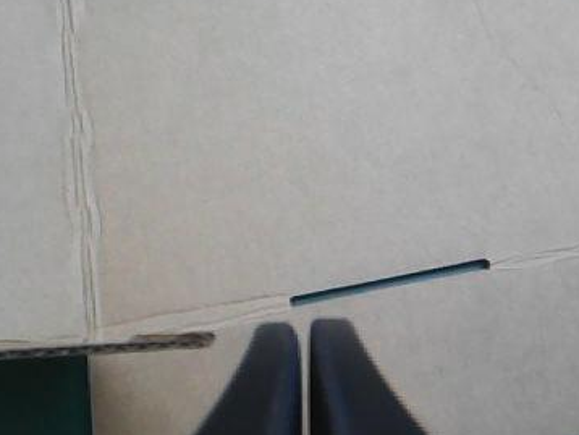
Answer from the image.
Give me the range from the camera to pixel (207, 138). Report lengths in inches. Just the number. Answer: 10.1
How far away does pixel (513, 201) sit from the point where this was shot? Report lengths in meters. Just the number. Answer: 0.245
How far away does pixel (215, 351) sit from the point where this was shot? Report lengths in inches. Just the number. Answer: 9.2
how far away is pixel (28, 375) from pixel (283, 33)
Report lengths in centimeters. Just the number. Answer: 13.5
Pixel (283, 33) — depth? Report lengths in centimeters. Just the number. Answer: 27.0
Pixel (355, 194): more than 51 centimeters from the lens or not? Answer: No
